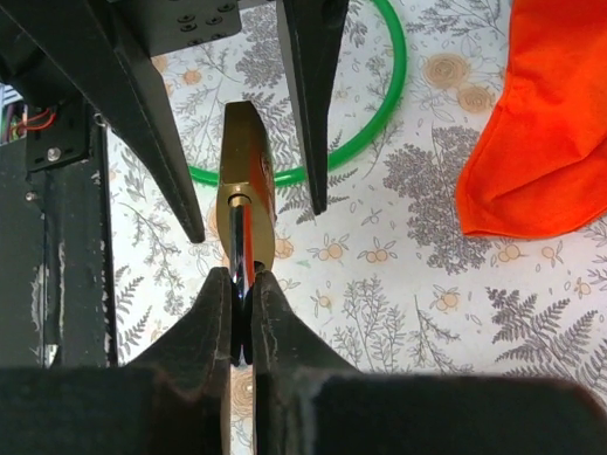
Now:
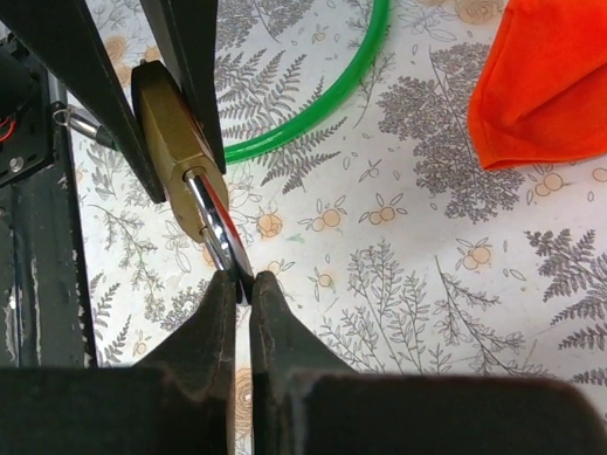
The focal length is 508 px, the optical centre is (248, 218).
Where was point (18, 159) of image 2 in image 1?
[55, 150]
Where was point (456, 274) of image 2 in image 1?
[429, 312]
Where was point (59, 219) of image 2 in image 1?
[90, 211]
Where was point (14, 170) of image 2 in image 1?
[50, 159]
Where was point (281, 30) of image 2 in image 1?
hidden
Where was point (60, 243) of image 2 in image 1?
[89, 233]
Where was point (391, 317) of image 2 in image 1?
[374, 339]
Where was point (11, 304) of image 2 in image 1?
[38, 280]
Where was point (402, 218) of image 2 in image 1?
[393, 260]
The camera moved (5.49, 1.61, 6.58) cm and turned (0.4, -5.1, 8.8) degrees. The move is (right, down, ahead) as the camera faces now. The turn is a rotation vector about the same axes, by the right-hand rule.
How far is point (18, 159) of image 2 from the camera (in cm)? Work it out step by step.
Match in image 1: (55, 150)
Lens distortion: small
Without the rotation = (55, 150) rotated by (-0.4, 5.1, -8.8) degrees = (98, 182)
Shift in x = 98 − 18 = 80 px
Pixels from centre = 98 − 248 = -150 px
Depth = (focal length × move right − pixels from centre × move ahead) ÷ shift = (508 × 5.49 − (-150) × 6.58) ÷ 80 = (2788.92 − (-987)) ÷ 80 = 3775.92 ÷ 80 = 47.2 cm
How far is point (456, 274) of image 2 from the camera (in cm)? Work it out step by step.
Match in image 1: (429, 312)
Lens distortion: small
Without the rotation = (429, 312) rotated by (-0.4, 5.1, -8.8) degrees = (495, 286)
Shift in x = 495 − 456 = 39 px
Pixels from centre = 495 − 248 = 247 px
Depth = (focal length × move right − pixels from centre × move ahead) ÷ shift = (508 × 5.49 − 247 × 6.58) ÷ 39 = (2788.92 − 1625.26) ÷ 39 = 1163.66 ÷ 39 = 29.8 cm
